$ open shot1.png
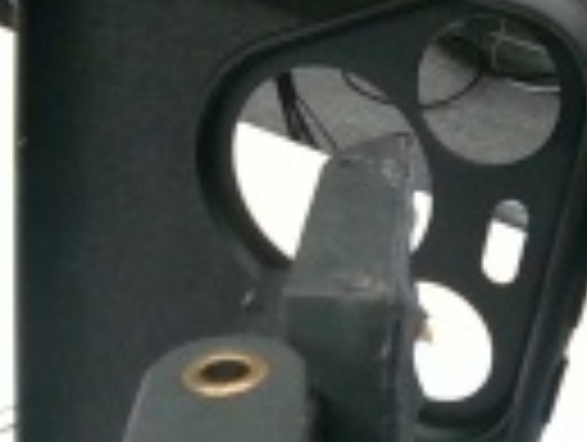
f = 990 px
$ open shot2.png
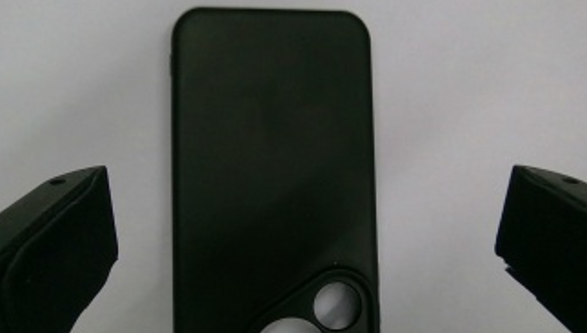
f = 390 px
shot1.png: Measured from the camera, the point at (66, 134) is 141 millimetres away.
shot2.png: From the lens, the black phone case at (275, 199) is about 148 millimetres away.
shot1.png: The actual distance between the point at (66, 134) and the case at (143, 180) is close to 18 millimetres.
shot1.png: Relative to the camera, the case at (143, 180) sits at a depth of 129 millimetres.
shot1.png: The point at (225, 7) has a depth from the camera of 125 millimetres.
